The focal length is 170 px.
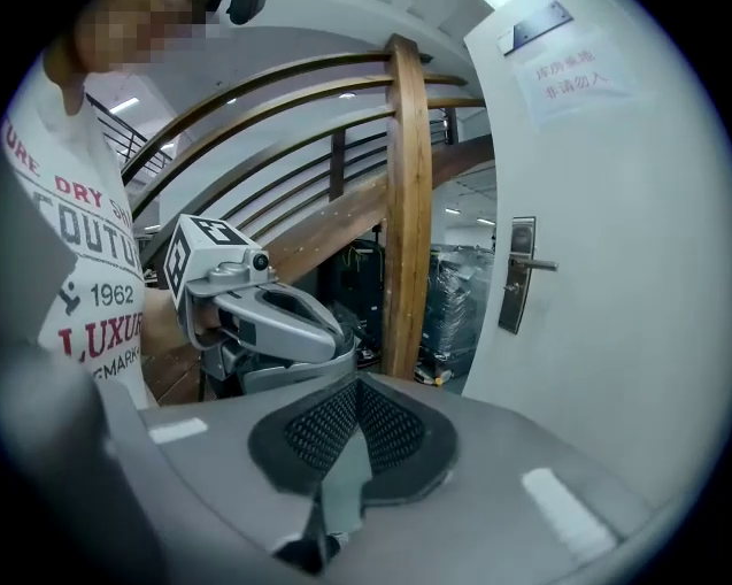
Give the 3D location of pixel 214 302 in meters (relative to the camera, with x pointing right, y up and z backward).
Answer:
(-0.117, -0.008, -0.109)

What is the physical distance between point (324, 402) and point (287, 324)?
62mm

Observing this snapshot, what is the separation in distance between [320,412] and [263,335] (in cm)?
7.3

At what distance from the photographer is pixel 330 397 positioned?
0.257 ft

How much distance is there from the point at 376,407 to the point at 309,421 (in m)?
0.038

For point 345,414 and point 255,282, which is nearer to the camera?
point 345,414

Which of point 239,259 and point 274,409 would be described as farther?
point 239,259

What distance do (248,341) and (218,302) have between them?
0.123 feet

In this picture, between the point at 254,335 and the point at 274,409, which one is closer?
the point at 274,409

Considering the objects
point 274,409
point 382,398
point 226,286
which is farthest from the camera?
point 226,286

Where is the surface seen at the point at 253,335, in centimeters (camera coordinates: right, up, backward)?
(-8.2, -3.1, -11.3)

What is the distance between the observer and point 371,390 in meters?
0.092

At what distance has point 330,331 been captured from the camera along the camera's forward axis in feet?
0.402

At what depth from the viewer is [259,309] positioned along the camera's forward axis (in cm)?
11.6

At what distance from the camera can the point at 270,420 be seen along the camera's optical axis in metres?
0.053

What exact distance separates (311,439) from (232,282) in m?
0.128

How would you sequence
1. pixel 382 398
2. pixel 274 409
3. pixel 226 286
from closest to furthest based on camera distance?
pixel 274 409 → pixel 382 398 → pixel 226 286

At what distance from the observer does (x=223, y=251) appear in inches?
5.05

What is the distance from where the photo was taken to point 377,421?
0.276 ft

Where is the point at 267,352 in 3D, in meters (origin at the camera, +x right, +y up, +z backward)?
(-0.073, -0.045, -0.115)

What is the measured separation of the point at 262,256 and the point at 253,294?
4.7 cm

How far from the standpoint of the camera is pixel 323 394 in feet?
0.257

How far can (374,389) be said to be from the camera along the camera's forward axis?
9.1cm
